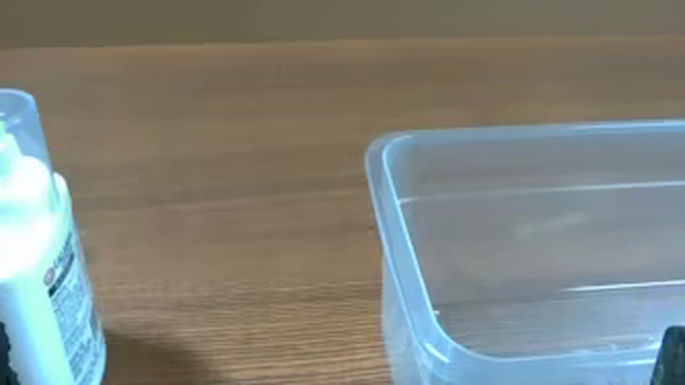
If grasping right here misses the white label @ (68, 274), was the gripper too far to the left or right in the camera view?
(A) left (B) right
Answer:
B
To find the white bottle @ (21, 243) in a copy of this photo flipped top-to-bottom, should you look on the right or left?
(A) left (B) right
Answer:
A
